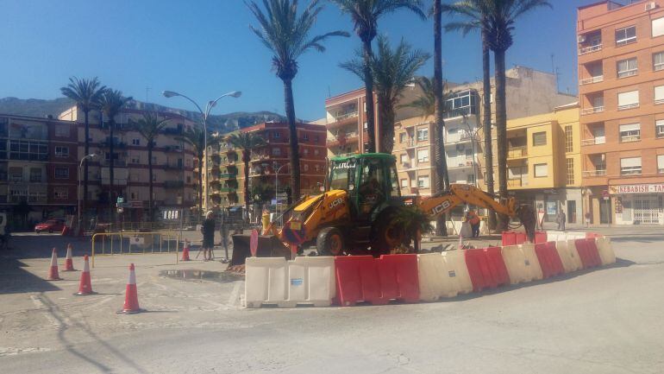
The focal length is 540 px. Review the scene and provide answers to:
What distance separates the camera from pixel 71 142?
71.6 m

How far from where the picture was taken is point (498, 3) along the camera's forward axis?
29.8 m

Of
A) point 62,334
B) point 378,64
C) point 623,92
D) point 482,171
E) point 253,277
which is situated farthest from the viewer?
point 482,171

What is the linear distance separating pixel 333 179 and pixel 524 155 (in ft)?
142

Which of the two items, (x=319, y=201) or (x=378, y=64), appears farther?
(x=378, y=64)

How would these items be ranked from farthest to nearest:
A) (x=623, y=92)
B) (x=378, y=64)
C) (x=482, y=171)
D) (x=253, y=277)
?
(x=482, y=171) > (x=623, y=92) > (x=378, y=64) > (x=253, y=277)

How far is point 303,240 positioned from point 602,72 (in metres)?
44.1

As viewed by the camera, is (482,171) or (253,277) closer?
(253,277)

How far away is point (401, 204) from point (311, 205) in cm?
306

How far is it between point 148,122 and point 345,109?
2567 cm

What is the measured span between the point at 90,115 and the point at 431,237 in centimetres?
6037

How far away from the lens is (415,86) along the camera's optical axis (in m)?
64.8

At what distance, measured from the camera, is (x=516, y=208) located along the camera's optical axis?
1956 centimetres

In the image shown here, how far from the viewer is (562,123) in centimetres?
5288

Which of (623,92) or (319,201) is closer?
(319,201)

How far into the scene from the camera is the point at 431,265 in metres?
11.1

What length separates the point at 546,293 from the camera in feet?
38.1

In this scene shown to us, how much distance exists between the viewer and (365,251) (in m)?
16.3

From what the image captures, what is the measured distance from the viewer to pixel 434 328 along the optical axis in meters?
8.43

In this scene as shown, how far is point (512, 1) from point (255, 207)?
45.7m

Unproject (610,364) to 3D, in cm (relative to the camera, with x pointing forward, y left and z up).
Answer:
(630, -324, -207)

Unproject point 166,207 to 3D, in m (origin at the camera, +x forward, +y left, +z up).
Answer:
(78.19, 23.82, -2.99)

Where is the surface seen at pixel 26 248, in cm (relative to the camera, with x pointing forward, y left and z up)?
(3125, 1763, -353)
